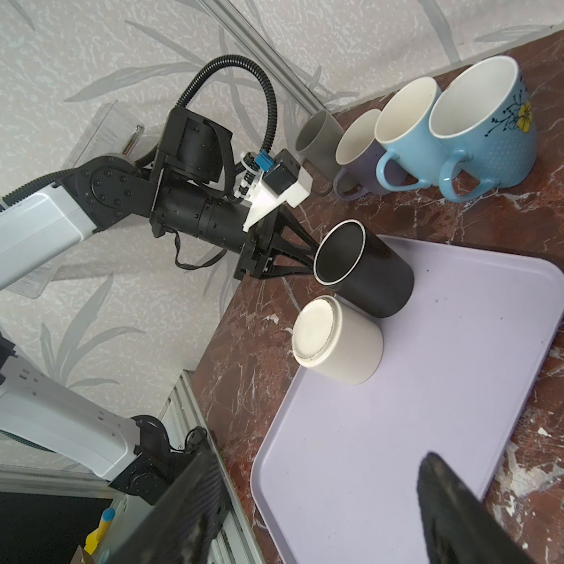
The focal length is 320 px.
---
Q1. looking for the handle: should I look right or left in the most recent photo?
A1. right

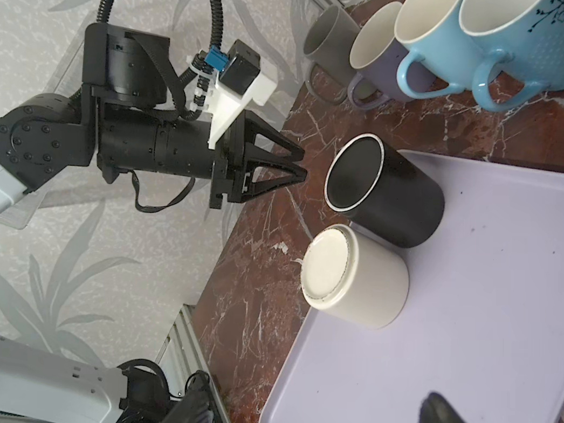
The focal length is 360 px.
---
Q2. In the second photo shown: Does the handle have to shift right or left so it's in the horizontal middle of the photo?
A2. left

